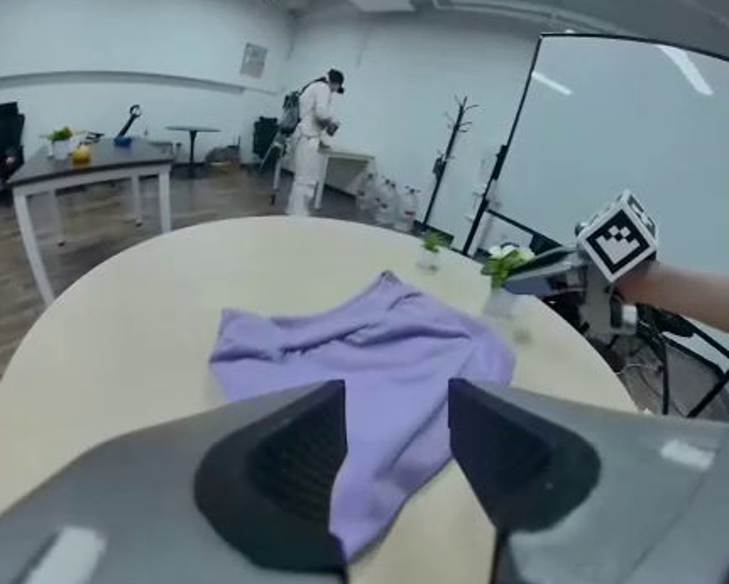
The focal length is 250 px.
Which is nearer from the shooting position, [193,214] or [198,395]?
[198,395]

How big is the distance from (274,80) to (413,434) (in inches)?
219.94

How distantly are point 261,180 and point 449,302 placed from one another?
4.185 meters

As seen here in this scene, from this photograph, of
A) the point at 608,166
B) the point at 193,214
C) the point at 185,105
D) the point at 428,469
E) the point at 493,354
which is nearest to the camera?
the point at 428,469

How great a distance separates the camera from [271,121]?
13.018ft

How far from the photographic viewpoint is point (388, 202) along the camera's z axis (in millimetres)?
3128

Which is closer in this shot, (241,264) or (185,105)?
(241,264)

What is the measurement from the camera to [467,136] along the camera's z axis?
8.153 ft

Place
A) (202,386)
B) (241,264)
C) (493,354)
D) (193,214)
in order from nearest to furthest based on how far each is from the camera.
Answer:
1. (202,386)
2. (493,354)
3. (241,264)
4. (193,214)

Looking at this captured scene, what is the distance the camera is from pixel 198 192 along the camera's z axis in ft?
9.191

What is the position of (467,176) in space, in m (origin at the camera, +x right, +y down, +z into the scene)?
(1.208, -1.349, 2.660)

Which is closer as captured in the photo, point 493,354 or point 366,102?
point 493,354

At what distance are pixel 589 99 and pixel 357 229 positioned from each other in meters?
1.035

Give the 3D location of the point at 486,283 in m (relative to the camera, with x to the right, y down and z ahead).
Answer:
(0.315, -0.017, 0.618)

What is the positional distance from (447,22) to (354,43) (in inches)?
58.45

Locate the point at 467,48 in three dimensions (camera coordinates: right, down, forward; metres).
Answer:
(1.164, -2.873, 2.063)

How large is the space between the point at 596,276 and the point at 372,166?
11.999ft

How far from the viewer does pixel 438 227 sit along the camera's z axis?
3.122 metres

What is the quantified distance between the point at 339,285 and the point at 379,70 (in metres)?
3.830

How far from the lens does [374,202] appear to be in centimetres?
337.8

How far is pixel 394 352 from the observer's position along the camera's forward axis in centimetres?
33.3

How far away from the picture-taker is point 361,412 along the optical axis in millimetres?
250

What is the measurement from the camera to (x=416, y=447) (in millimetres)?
232
